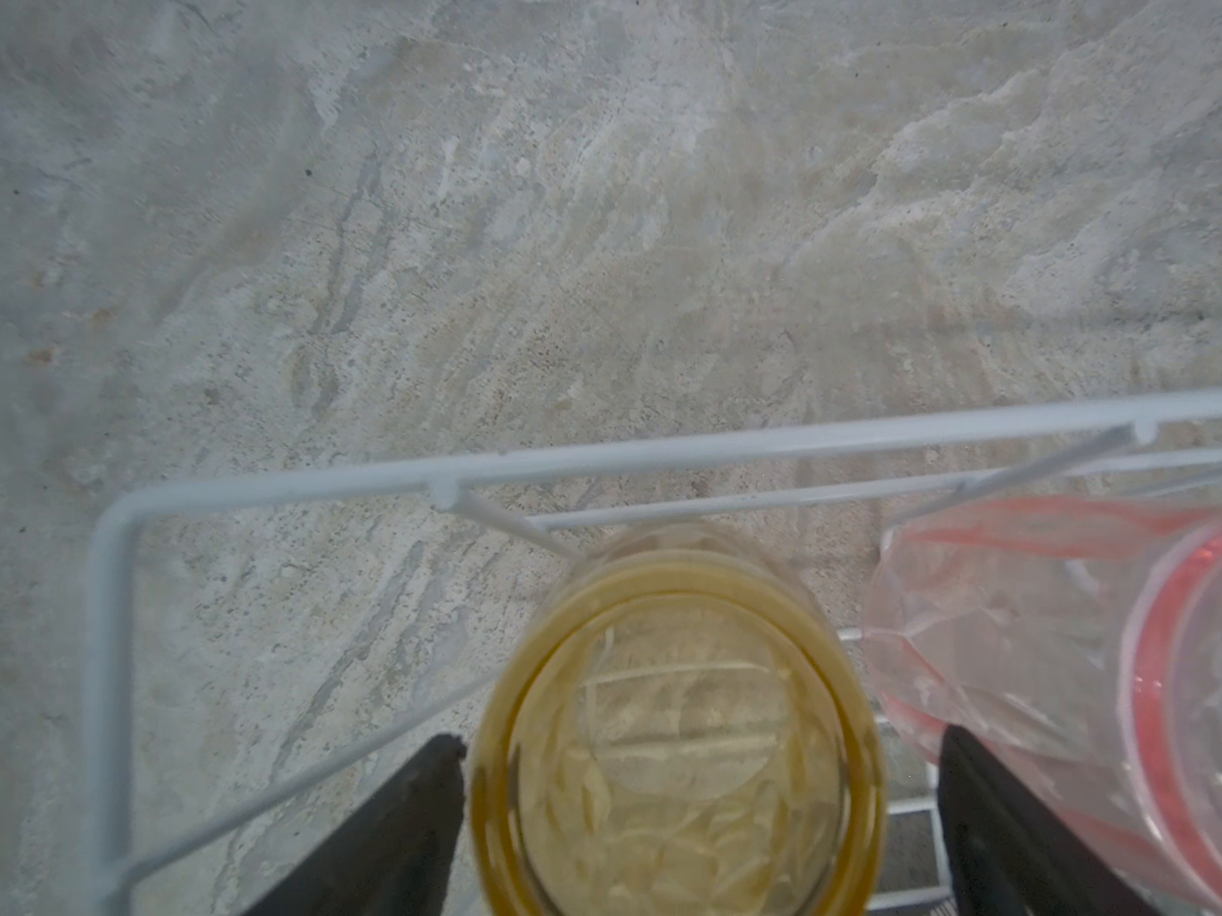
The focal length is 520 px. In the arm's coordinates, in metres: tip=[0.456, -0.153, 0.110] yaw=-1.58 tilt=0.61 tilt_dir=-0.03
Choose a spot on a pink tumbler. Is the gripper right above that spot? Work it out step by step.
Pink tumbler: at (1163, 694)
Spot straight below the gripper: (684, 765)
Gap right in the picture ~ 0.075 m
Gap up in the picture ~ 0.015 m
Picture right, in the arm's axes = (cos(yaw), sin(yaw)) = (cos(-1.58), sin(-1.58)) = (-0.009, -1.000)
Picture up, in the arm's axes = (-sin(yaw), cos(yaw)) = (1.000, -0.009)
Move = gap right * picture right + gap up * picture up = 0.075 * (-0.009, -1.000) + 0.015 * (1.000, -0.009) = (0.014, -0.075) m
Target = tip + move = (0.456, -0.153) + (0.014, -0.075) = (0.470, -0.228) m
Distance to move = sqrt(0.014**2 + (-0.075)**2) = 0.076 m
Lined up (within 0.02 m)? 0.076 >= 0.02, so no
